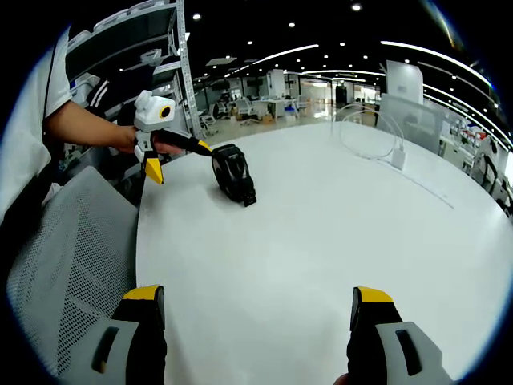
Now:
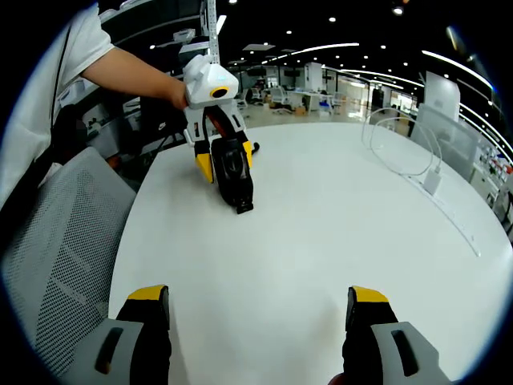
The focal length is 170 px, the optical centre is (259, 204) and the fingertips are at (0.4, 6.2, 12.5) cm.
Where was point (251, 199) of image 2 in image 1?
[254, 193]
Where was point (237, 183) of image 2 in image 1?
[240, 181]
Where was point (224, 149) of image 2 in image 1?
[227, 154]
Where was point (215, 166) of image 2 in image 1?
[219, 169]
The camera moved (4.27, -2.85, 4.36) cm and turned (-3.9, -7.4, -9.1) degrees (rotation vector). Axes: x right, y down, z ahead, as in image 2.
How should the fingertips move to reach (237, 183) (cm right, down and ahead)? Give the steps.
Same point in image 1: (240, 181)
Lens distortion: small
Without the rotation = (240, 181) rotated by (3.9, 7.4, 9.1) degrees = (267, 168)
Disparity in x = 267 - 237 = 30 px
Pixels from centre = 267 - 259 = 8 px
Depth = (focal length * move right - pixels from centre * move ahead) / disparity = (170 * 4.27 - 8 * 4.36) / 30 = (725.9 - 34.88) / 30 = 691.02 / 30 = 23.0 cm
Right of the camera = (x - centre x) * depth / focal length = (237 - 259) * 23.0 / 170 = -3.0 cm
Down from the camera = (y - centre y) * depth / focal length = (183 - 204) * 23.0 / 170 = -2.8 cm
From the fingertips = (right, down, depth) - fingertips = (-3.0, -2.8, 23.0) - (0.4, 6.2, 12.5) = (-3.4, -9.0, 10.5) cm
Is that point where the fingertips would close? no
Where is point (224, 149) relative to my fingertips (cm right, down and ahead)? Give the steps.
Same point in image 1: (227, 154)
Lens distortion: small
Without the rotation = (227, 154) rotated by (3.9, 7.4, 9.1) degrees = (258, 139)
Disparity in x = 258 - 224 = 34 px
Pixels from centre = 258 - 259 = -1 px
Depth = (focal length * move right - pixels from centre * move ahead) / disparity = (170 * 4.27 - (-1) * 4.36) / 34 = (725.9 - (-4.36)) / 34 = 730.26 / 34 = 21.5 cm
Right of the camera: about -4.6 cm
Down from the camera: about -7.3 cm
From the fingertips = (right, down, depth) - fingertips = (-4.6, -7.3, 21.5) - (0.4, 6.2, 12.5) = (-5.0, -13.5, 9.0) cm
Is that point where the fingertips would close? no
